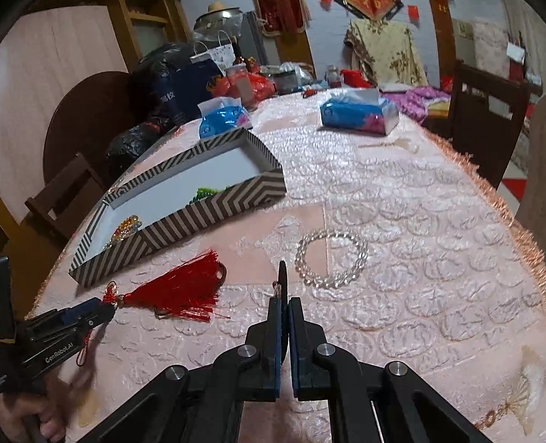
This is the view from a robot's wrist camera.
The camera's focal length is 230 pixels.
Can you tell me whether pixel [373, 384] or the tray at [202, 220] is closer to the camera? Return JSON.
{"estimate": "pixel [373, 384]"}
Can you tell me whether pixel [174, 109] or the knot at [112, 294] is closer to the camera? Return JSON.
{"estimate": "knot at [112, 294]"}
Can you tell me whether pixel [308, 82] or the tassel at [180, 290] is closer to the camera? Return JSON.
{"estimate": "tassel at [180, 290]"}
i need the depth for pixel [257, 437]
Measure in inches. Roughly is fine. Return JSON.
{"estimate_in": 4}
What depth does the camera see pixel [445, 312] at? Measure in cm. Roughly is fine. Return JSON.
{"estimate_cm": 12}
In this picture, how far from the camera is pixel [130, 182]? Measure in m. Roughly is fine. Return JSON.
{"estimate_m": 0.40}
